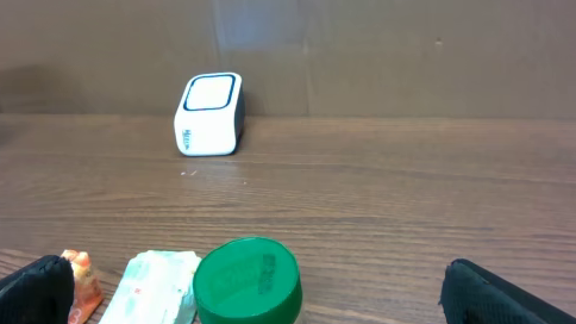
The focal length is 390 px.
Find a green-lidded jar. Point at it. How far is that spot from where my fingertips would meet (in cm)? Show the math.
Where the fingertips would meet: pixel (258, 277), depth ≈ 9.5 cm
Green-lidded jar: pixel (248, 287), depth ≈ 22.6 cm
Forward = object depth - fingertip depth = 22.6 - 9.5 = 13.1 cm
Right of the fingertips ≈ -0.7 cm
Down from the fingertips ≈ 5.4 cm
Distance = sqrt(forward^2 + right^2 + down^2) = sqrt(13.1^2 + (-0.7)^2 + 5.4^2) = 14.2 cm
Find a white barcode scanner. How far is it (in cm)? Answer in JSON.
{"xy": [208, 123], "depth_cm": 54.2}
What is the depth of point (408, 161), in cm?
48.5
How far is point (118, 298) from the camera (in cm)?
30.7
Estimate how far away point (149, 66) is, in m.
0.72
